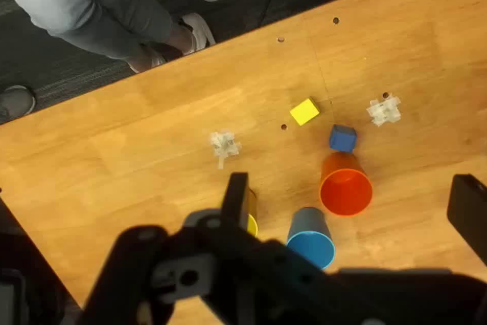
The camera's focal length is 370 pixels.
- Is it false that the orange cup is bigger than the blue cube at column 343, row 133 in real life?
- No
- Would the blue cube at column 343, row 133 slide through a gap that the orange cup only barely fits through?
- Yes
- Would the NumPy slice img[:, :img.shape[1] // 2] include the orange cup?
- No
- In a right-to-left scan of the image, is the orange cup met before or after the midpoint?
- Before
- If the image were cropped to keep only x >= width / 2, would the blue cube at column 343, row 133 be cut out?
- No
